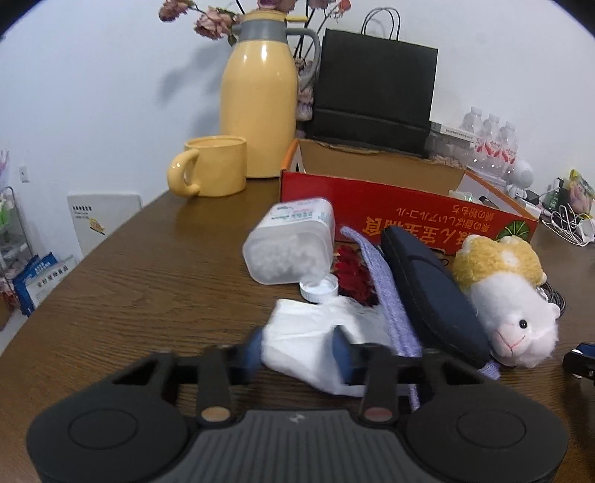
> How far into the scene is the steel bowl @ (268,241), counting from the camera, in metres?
not found
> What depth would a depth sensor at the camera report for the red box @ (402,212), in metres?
0.260
